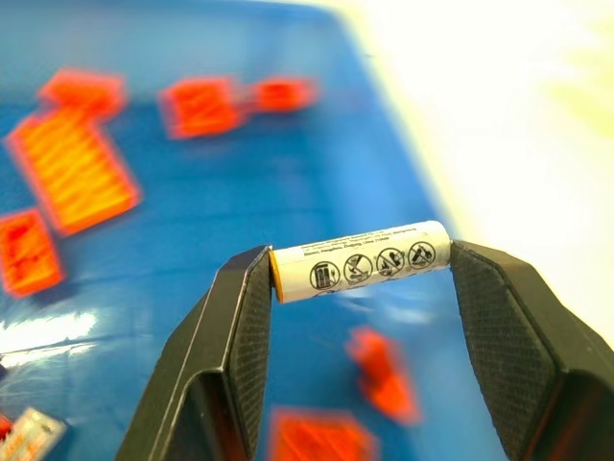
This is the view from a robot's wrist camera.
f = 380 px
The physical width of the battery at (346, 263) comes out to 0.014 m.
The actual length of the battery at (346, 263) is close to 0.048 m.
